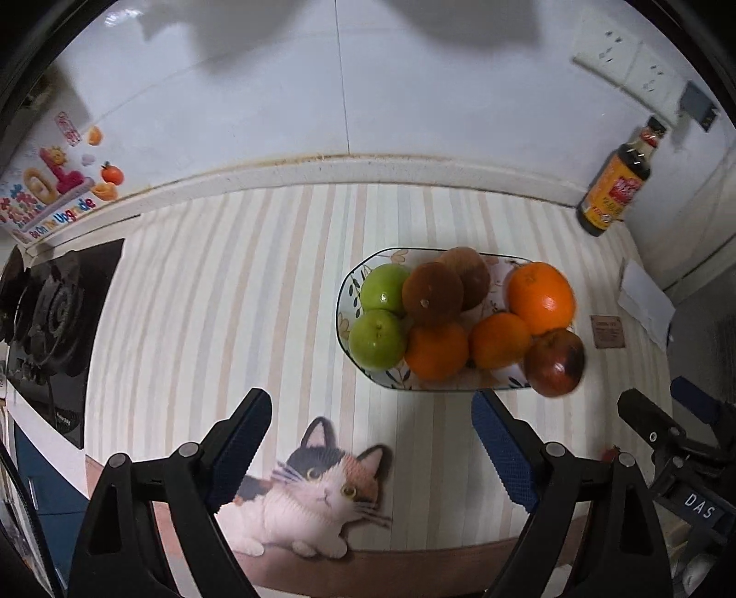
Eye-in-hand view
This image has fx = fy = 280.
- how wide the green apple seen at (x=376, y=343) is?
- Approximately 4.8 cm
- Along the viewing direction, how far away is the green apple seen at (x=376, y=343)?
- Approximately 23.0 cm
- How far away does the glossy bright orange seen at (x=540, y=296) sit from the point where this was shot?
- Approximately 24.2 cm
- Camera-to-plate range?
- Approximately 27.2 cm
